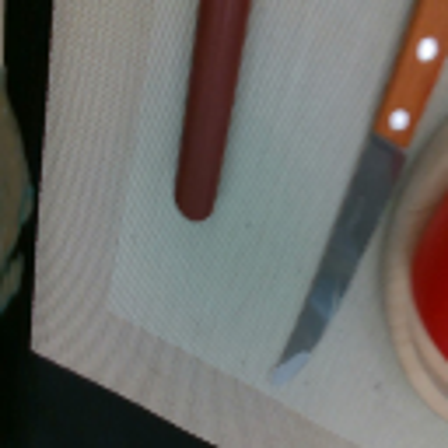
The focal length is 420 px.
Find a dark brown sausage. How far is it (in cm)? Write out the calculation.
Location: (222, 22)
Endpoints: (187, 104), (228, 111)
Size in pixels = √((228 − 187)² + (111 − 104)²) = 42 px
Physical size ≈ 1.9 cm
Depth = focal length × physical size ÷ size in pixels = 420 × 1.9 ÷ 42 = 19.0 cm
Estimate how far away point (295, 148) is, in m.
0.202
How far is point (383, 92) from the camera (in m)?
0.188
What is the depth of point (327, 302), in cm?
22.8
